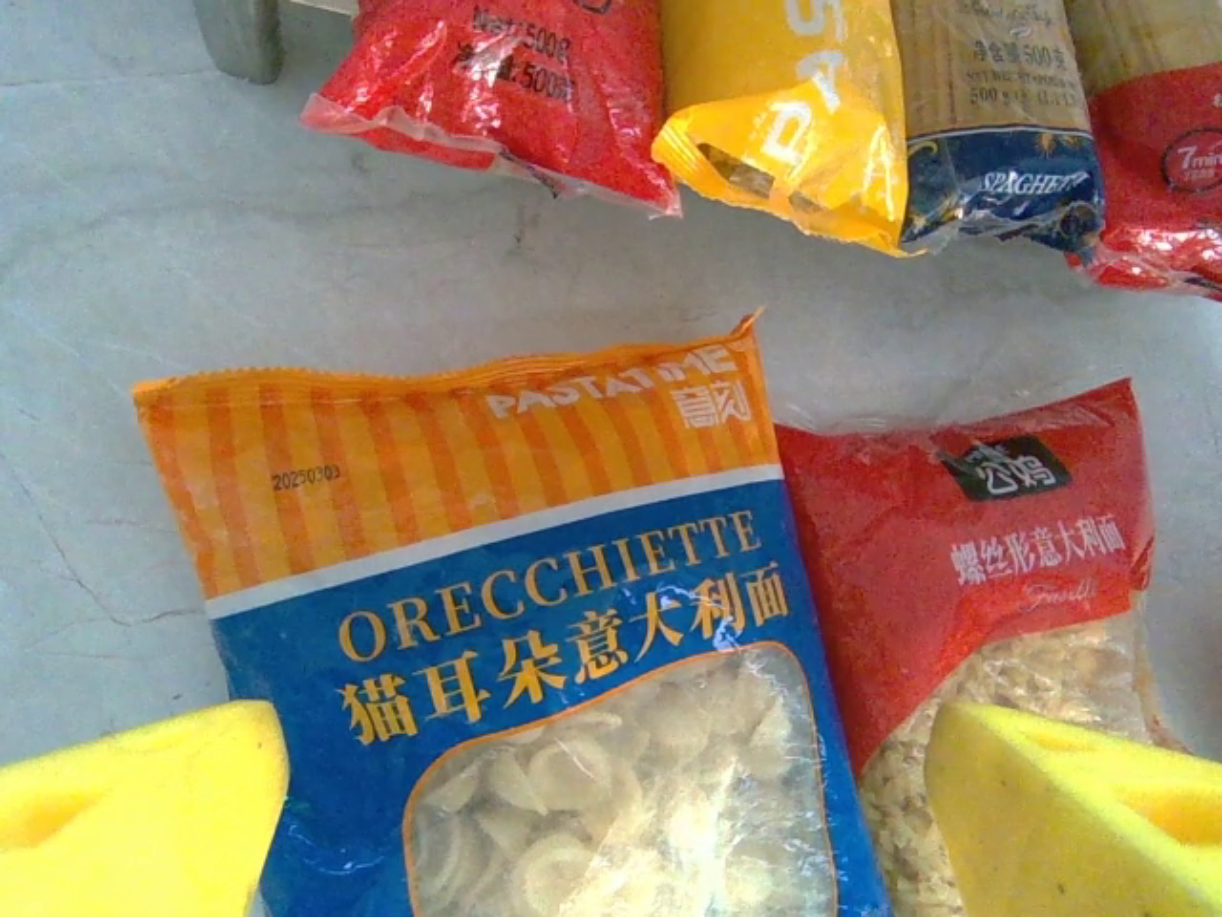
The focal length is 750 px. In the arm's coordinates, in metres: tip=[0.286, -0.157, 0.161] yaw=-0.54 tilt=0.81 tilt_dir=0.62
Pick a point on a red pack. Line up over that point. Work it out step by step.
Red pack: pixel (541, 90)
Spot straight below the gripper: (454, 710)
Error right in the image ≈ 0.004 m
Error up in the image ≈ 0.135 m
Image right, in the arm's axes = (cos(yaw), sin(yaw)) = (cos(-0.54), sin(-0.54)) = (0.858, -0.514)
Image up, in the arm's axes = (-sin(yaw), cos(yaw)) = (0.514, 0.858)
Move = error right × image right + error up × image up = 0.004 × (0.858, -0.514) + 0.135 × (0.514, 0.858) = (0.073, 0.114) m
Target = tip + move = (0.286, -0.157) + (0.073, 0.114) = (0.359, -0.043) m
Length of the move = √(0.073² + 0.114²) = 0.135 m
Lined up before moving (within 0.02 m)? 0.135 ≥ 0.02, so no
